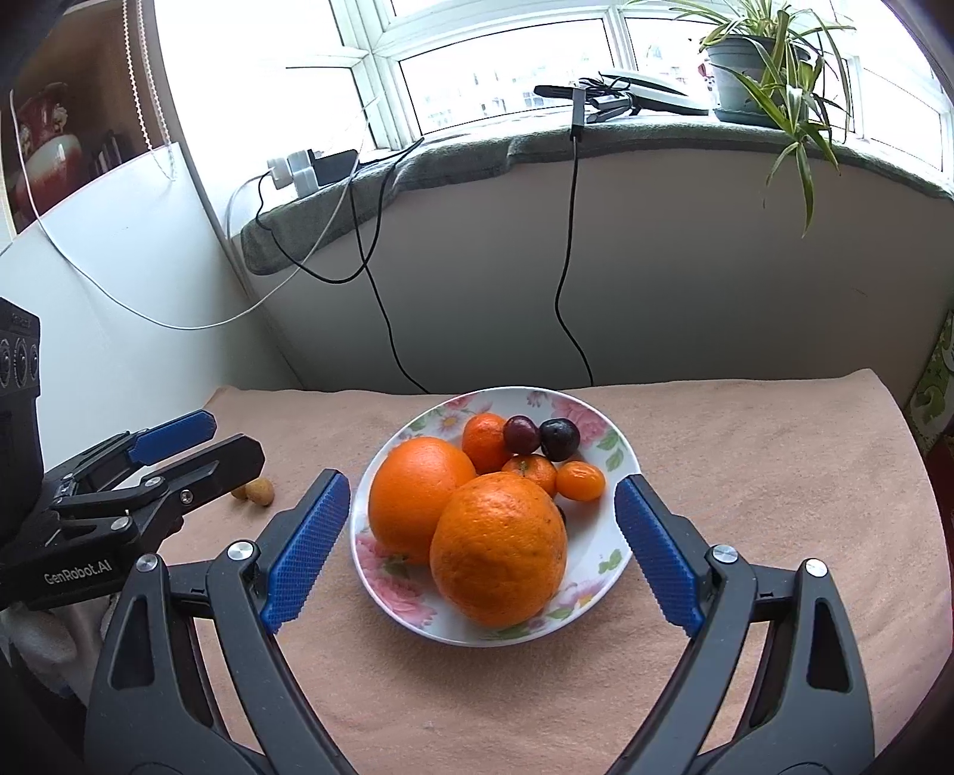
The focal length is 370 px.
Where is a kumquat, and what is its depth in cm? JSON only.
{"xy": [580, 480], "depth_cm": 19.4}
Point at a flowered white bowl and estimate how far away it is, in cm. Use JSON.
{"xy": [603, 555], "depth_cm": 16.5}
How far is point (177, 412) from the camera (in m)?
0.39
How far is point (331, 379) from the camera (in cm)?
58.9
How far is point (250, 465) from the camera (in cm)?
12.0
